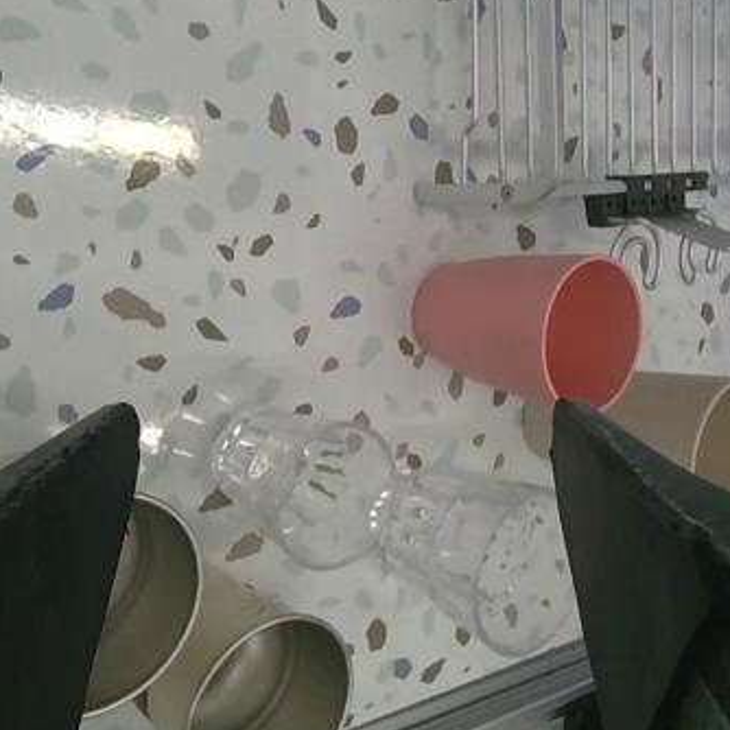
If you ran np.fliplr on the photo, which side would the beige cup at pixel (689,427) appear on, right or left?
A: left B: right
Answer: A: left
Which way in the image would the coral-red cup at pixel (538,328) need to slide to cover the beige cup at pixel (689,427), right or left?
A: right B: left
Answer: A: right
